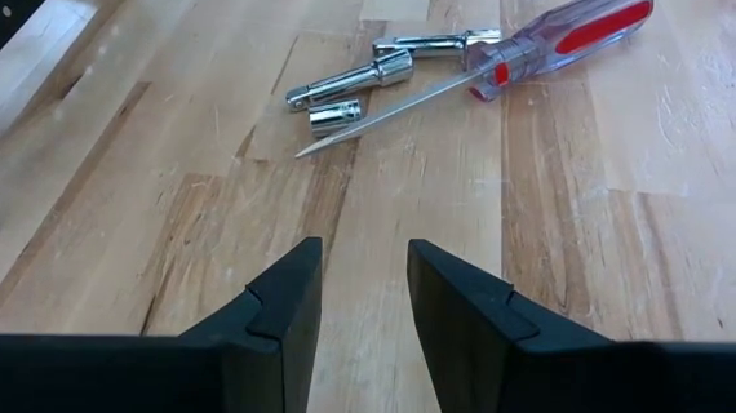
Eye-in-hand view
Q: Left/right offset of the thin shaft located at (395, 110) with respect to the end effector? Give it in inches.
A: right: 1.0 in
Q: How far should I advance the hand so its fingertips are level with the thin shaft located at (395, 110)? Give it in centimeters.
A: 12.5 cm
